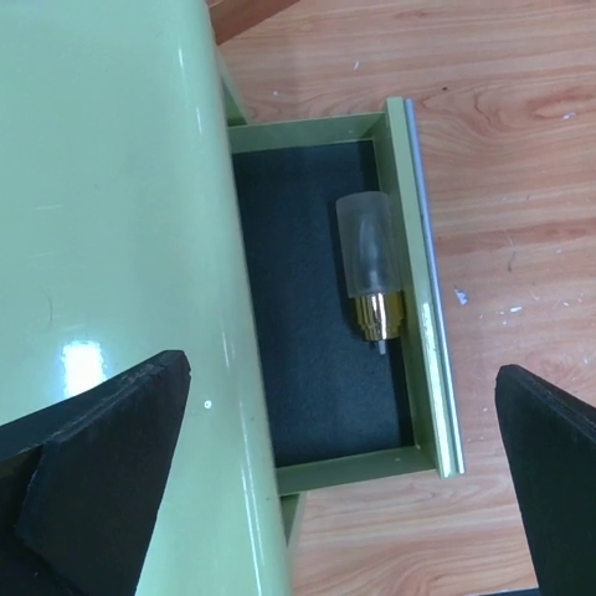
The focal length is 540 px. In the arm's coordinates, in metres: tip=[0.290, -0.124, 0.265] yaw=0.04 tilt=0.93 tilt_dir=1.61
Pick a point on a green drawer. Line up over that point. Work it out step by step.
Green drawer: at (306, 160)
Where the gripper would land: (343, 348)
Offset right in the image ~ -0.029 m
Offset up in the image ~ 0.135 m
Image right, in the arm's axes = (cos(yaw), sin(yaw)) = (cos(0.04), sin(0.04)) = (0.999, 0.040)
Image up, in the arm's axes = (-sin(yaw), cos(yaw)) = (-0.040, 0.999)
Move = offset right * image right + offset up * image up = -0.029 * (0.999, 0.040) + 0.135 * (-0.040, 0.999) = (-0.034, 0.134) m
New position = tip + move = (0.290, -0.124) + (-0.034, 0.134) = (0.256, 0.010) m
Length of the move = sqrt((-0.034)**2 + 0.134**2) = 0.138 m
Lined up to begin with (within 0.02 m)? 0.138 >= 0.02, so no
